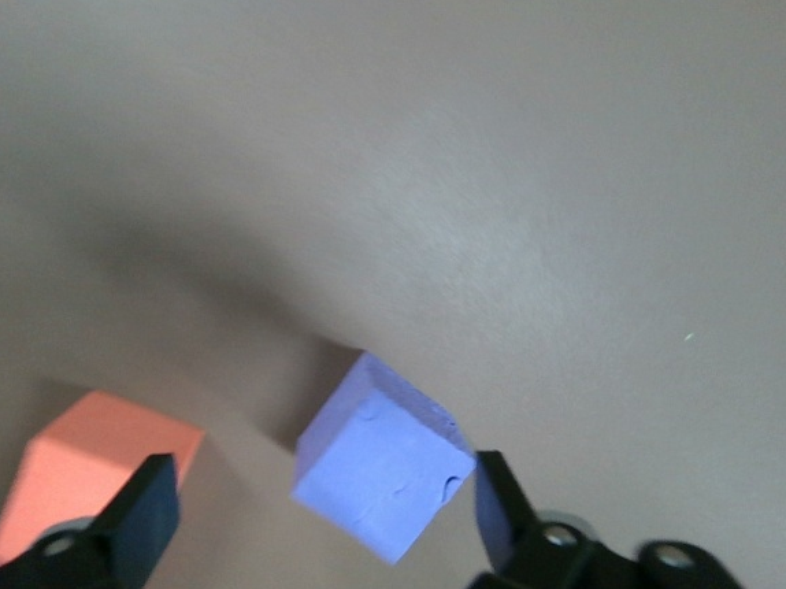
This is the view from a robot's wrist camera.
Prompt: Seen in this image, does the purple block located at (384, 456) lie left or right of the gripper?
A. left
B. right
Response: B.

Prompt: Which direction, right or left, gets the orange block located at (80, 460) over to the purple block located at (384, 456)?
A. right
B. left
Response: A.

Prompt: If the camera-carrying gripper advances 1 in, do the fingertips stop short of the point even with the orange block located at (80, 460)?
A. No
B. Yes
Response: B.

